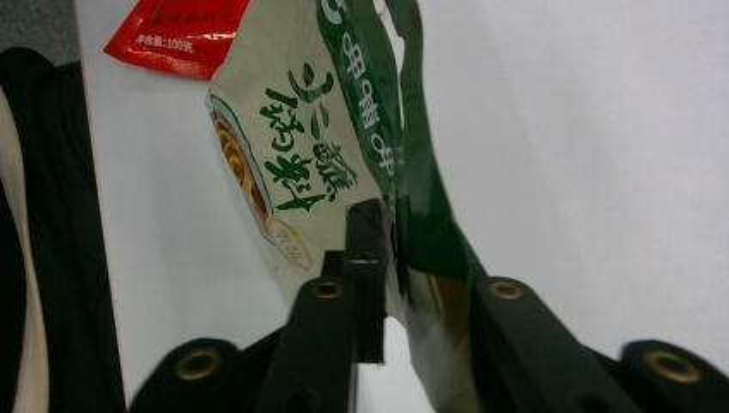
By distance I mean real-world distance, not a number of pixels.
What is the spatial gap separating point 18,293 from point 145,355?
139 millimetres

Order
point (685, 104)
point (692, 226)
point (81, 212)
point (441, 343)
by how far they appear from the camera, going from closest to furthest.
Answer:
point (441, 343) < point (692, 226) < point (685, 104) < point (81, 212)

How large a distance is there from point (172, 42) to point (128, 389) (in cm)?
20.2

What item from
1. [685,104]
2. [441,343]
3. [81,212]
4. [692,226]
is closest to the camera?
[441,343]

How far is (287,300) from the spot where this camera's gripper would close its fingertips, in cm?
12.2

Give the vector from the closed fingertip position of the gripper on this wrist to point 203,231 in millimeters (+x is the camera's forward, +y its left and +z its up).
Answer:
(108, 103, -9)

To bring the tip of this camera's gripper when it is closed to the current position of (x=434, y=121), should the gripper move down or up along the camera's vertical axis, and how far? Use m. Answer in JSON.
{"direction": "up", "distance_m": 0.063}

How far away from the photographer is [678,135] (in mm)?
258

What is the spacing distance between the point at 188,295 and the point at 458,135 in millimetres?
192

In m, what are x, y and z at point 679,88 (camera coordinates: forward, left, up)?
(0.266, -0.227, 0.084)

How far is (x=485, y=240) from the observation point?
23.2 cm

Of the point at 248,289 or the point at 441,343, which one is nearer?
the point at 441,343

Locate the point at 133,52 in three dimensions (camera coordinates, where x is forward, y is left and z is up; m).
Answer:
(0.229, 0.143, 0.095)

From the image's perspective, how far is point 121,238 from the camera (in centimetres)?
21.6

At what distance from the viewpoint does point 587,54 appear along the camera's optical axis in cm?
26.7

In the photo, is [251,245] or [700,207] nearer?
[251,245]

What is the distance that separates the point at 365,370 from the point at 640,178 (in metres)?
0.22

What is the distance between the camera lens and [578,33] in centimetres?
27.1

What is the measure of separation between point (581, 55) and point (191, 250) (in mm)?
294

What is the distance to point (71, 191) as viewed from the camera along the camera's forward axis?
1.038ft

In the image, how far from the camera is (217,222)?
0.22 meters

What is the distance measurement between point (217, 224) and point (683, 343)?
0.29 meters

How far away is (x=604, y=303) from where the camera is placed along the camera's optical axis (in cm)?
22.8

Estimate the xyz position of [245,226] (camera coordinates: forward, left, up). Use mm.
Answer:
(223, 71, -12)

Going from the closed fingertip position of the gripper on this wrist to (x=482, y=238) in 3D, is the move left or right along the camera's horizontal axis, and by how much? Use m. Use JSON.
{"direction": "right", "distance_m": 0.065}

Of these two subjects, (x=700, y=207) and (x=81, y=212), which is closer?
(x=700, y=207)

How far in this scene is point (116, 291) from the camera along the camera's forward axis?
209 millimetres
